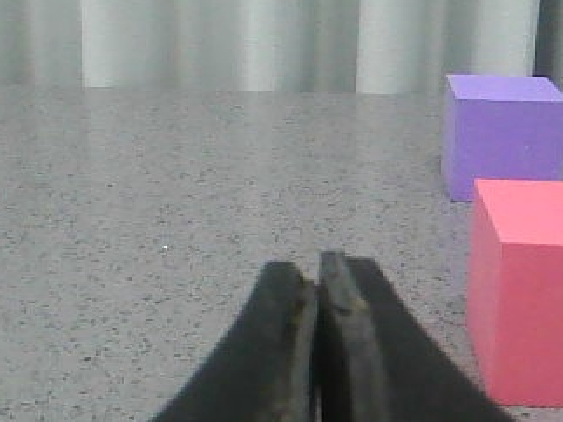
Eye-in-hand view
How far is the spot at pixel column 508, row 382 from me, looking through this camera? A rough figure will do.
approximately 30 centimeters

From where the camera is, is the spot at pixel column 108, row 292 the more distant one compared to the spot at pixel column 126, row 171?
nope

how far away is the spot at pixel column 108, row 292 from the spot at pixel column 89, row 387
A rough figure will do.
approximately 7 centimeters

Camera distance of the spot at pixel column 211, row 251? A rough figure will do.
approximately 42 centimeters

Checking: how far is the spot at pixel column 101, row 267 from the spot at pixel column 508, row 382? A rough figure will do.
approximately 19 centimeters

is the camera less than 16 centimeters away from the spot at pixel column 523, row 225
nope

